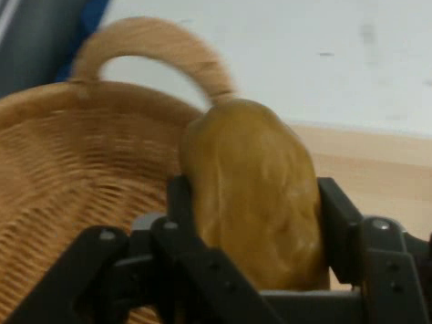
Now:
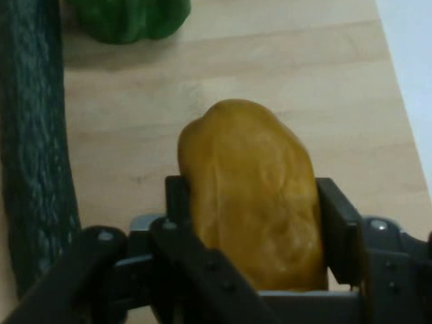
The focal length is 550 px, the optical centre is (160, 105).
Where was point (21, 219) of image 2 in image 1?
out of view
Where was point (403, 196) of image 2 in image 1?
out of view
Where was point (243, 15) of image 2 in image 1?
out of view
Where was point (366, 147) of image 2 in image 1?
out of view
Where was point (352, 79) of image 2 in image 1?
out of view
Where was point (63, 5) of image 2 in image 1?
out of view
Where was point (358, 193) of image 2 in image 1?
out of view
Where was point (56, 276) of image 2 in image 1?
on the gripper
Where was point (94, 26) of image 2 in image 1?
out of view
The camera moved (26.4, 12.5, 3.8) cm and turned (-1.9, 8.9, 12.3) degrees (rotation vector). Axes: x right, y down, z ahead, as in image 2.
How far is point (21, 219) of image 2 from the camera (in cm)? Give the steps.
Match in image 1: out of view, so can't triangulate
Depth ≈ 26.2 cm
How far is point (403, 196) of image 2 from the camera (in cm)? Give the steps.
Match in image 1: out of view, so can't triangulate
Depth ≈ 28.0 cm
